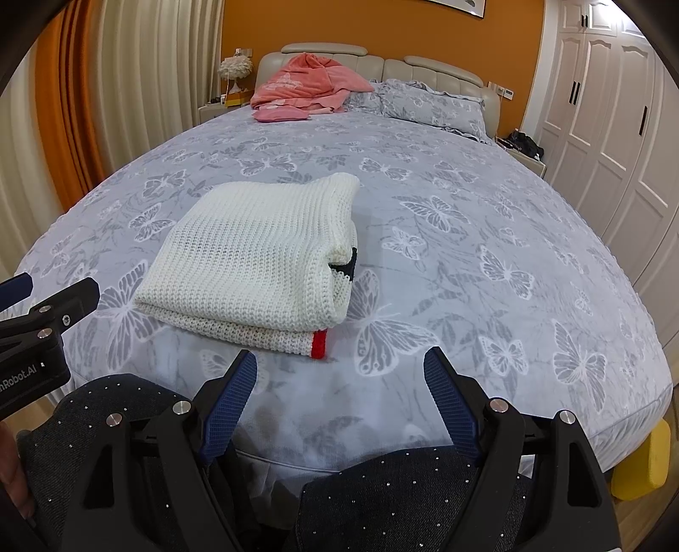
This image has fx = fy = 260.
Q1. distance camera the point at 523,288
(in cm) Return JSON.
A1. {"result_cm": 34.2}

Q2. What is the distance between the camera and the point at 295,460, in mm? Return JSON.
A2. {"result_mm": 175}

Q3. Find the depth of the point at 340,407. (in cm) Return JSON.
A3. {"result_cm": 20.8}

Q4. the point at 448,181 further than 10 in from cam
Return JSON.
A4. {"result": true}

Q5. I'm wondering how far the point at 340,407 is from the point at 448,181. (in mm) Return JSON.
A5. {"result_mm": 607}

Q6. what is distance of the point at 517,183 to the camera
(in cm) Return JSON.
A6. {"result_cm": 75.4}

